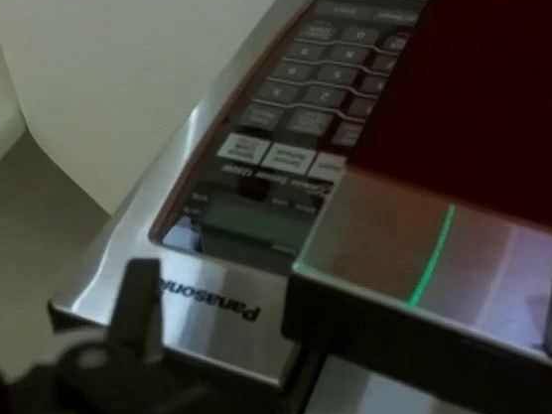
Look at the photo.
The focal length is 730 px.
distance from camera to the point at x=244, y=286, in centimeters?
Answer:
It's about 24 cm away.
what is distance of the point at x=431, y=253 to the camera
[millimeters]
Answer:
196 mm, roughly.
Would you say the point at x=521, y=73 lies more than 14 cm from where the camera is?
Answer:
Yes
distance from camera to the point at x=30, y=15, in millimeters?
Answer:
Roughly 588 mm.
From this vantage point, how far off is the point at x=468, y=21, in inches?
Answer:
I'd estimate 10 in.
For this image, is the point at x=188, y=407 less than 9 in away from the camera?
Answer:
Yes
